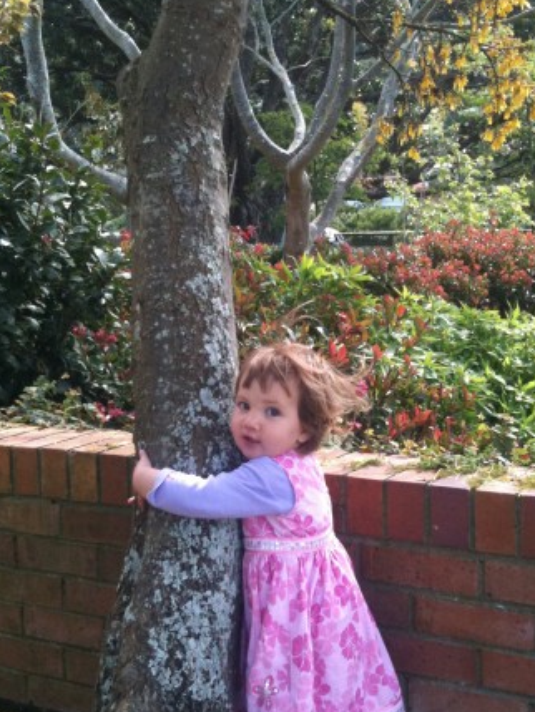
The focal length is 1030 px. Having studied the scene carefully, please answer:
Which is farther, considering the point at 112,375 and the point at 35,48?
the point at 35,48

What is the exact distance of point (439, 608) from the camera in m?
2.78

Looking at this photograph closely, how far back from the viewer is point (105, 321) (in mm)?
5409

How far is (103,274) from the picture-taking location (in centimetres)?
530

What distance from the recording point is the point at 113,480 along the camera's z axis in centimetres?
328

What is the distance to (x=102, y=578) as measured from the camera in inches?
133

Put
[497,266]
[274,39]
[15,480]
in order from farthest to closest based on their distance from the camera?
[274,39], [497,266], [15,480]

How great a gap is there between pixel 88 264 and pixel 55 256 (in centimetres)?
22

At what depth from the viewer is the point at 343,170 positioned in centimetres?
1361

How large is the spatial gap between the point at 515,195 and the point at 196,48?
1593 cm

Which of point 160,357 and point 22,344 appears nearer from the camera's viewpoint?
point 160,357

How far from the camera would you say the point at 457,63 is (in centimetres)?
613

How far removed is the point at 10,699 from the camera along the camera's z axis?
3649 millimetres

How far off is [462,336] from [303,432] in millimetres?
3099

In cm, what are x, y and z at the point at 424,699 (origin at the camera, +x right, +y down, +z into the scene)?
(43, 94, 284)

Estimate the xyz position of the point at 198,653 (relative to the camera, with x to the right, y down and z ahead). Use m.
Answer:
(-0.16, 0.71, 2.47)

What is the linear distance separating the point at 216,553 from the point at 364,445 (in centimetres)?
109

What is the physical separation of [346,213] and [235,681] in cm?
2021

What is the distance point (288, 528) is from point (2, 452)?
1.35m

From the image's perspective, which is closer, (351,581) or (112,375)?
(351,581)

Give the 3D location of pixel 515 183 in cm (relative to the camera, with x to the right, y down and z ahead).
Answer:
(504, -350, 2084)

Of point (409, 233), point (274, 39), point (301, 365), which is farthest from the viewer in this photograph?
point (274, 39)

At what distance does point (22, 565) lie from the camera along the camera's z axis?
3.56m
